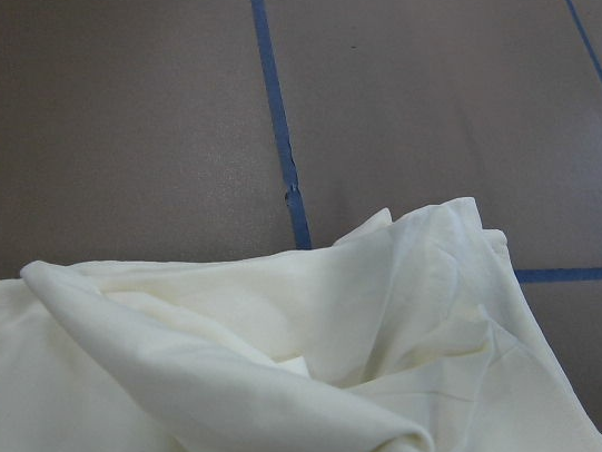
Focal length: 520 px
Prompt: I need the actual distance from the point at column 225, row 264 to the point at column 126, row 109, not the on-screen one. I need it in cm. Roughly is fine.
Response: 10cm

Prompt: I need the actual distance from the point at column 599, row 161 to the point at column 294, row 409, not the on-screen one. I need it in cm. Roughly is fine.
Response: 42cm

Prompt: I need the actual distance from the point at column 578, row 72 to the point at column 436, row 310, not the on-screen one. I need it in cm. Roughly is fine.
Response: 37cm

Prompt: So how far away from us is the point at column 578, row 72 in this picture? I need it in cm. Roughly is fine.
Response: 53cm

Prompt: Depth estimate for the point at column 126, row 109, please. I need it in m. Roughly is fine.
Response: 0.29m

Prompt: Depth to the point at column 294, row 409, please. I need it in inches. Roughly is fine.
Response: 7in

